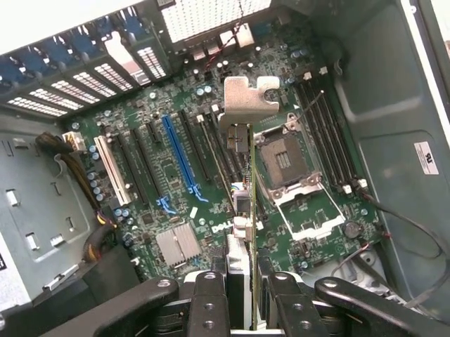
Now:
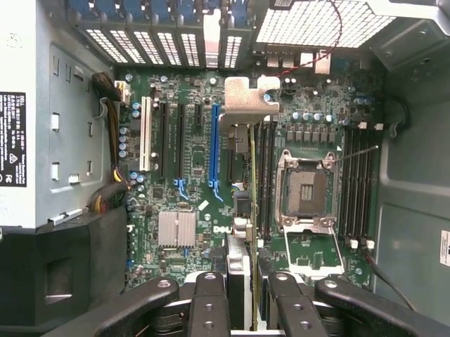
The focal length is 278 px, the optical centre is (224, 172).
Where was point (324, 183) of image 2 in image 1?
[296, 144]
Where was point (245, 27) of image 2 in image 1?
[146, 36]
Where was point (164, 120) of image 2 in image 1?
[124, 150]
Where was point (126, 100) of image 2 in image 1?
[81, 148]
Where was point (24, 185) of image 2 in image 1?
[5, 267]
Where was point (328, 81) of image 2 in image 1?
[258, 48]
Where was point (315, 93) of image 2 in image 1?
[250, 65]
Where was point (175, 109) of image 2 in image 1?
[130, 136]
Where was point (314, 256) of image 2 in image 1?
[316, 216]
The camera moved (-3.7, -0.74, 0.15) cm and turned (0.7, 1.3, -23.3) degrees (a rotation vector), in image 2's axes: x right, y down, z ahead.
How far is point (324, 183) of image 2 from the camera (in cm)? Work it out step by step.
Match in image 1: (296, 144)
Lens distortion: small
With the camera's turn undone = (296, 144) rotated by (-0.7, -1.3, 23.3) degrees = (294, 177)
Disparity in x = 294 - 324 = -30 px
Pixels from centre = 294 - 224 = 70 px
Depth = (focal length * move right - pixels from centre * move ahead) / disparity = (278 * (-3.7) - 70 * 0.15) / (-30) = (-1028.6 - 10.5) / (-30) = -1039.1 / (-30) = 34.6 cm
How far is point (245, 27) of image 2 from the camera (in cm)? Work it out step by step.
Match in image 1: (146, 36)
Lens distortion: small
With the camera's turn undone = (146, 36) rotated by (-0.7, -1.3, 23.3) degrees = (199, 19)
Disparity in x = 199 - 245 = -46 px
Pixels from centre = 199 - 224 = -25 px
Depth = (focal length * move right - pixels from centre * move ahead) / disparity = (278 * (-3.7) - (-25) * 0.15) / (-46) = (-1028.6 - (-3.75)) / (-46) = -1024.85 / (-46) = 22.3 cm
